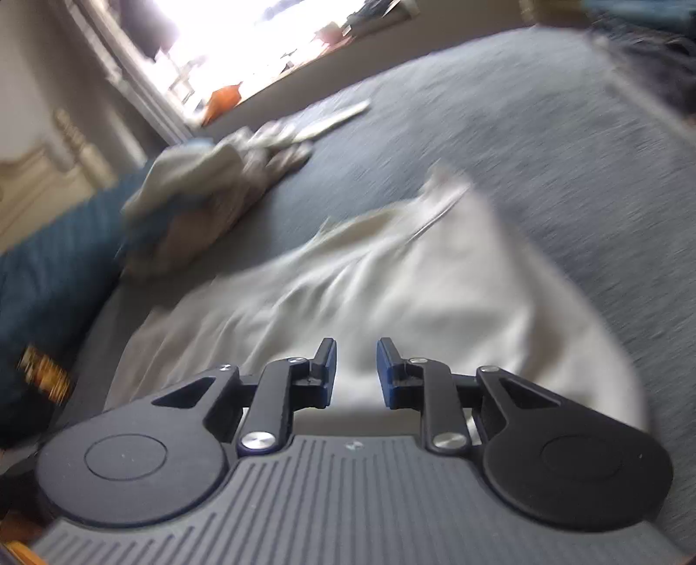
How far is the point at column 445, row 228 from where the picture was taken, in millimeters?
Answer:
about 257 millimeters
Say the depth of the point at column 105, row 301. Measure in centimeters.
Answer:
about 72 centimeters
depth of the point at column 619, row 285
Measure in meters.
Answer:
about 0.17 meters
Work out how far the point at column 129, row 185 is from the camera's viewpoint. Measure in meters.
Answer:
about 0.93 meters
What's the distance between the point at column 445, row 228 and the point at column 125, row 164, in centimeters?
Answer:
about 212 centimeters
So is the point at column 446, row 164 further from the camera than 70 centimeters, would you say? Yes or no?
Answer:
no
